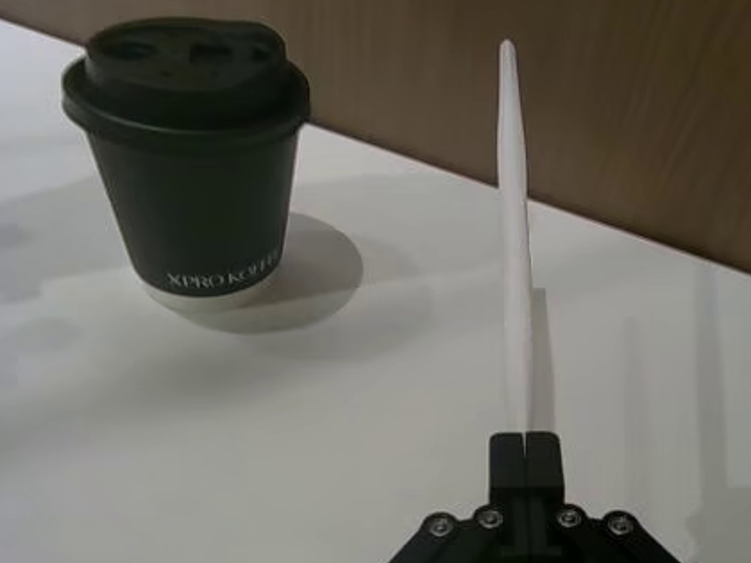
[INFO] the black paper cup physical width: 8.4 cm.
